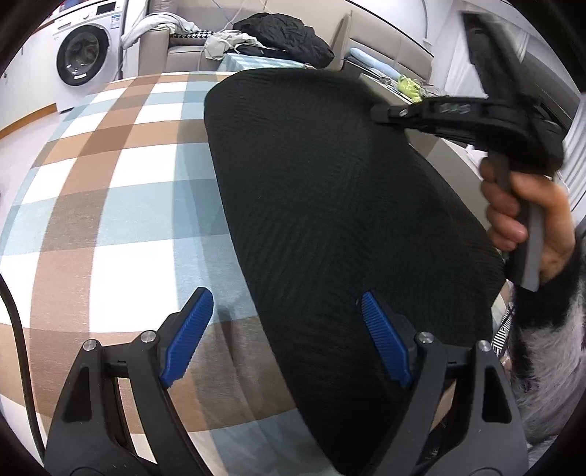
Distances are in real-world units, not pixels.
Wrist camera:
- range the point at (225, 374) to the point at (221, 125): 20.3 cm.
- the point at (265, 356)/the point at (154, 248) closer to camera: The point at (265, 356).
- camera depth of the point at (225, 374): 11.8 cm.
- the point at (221, 125) z-depth: 18.9 cm.
- which nearer the point at (122, 263) vs the point at (383, 50): The point at (122, 263).
- camera-to-point at (245, 203) distance: 15.5 cm.
- real distance the point at (265, 356) to the point at (383, 50): 370.5 cm.
- est. distance the point at (154, 248) to the point at (122, 263): 3.0 cm.
